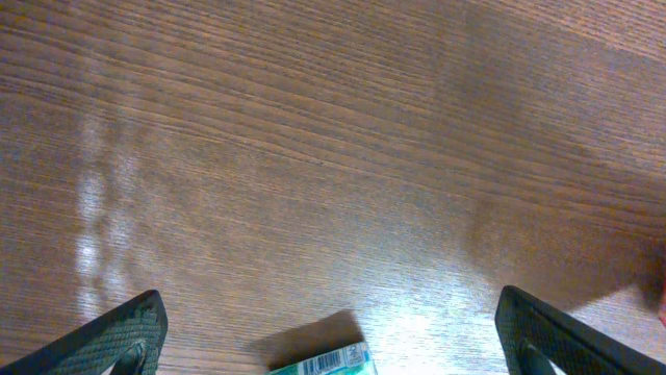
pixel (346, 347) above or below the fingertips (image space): below
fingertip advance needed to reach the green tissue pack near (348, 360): 3.0 inches
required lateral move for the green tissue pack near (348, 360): right
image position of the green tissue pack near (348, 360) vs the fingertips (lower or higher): lower
